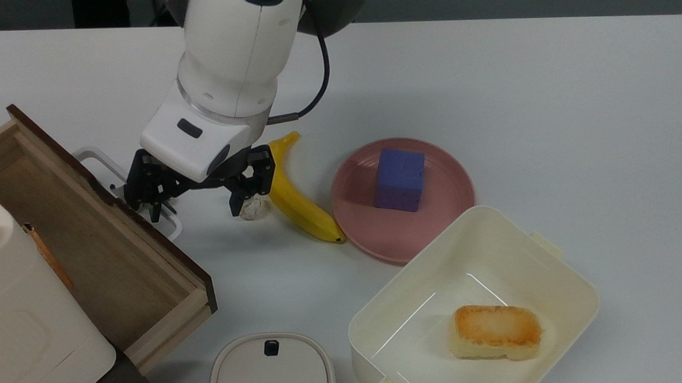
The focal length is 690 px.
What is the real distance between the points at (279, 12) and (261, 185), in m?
0.27
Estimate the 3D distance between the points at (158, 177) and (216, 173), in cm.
9.1
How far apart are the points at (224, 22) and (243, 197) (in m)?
0.28
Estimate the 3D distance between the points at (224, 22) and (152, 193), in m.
0.26
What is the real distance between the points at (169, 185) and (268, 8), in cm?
26.9
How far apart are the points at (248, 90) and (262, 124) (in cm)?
6.2
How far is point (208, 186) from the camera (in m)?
0.73
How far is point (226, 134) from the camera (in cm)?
59.7
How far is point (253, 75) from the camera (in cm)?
55.1
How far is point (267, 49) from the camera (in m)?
0.53
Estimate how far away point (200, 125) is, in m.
0.59
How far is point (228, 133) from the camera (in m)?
0.60
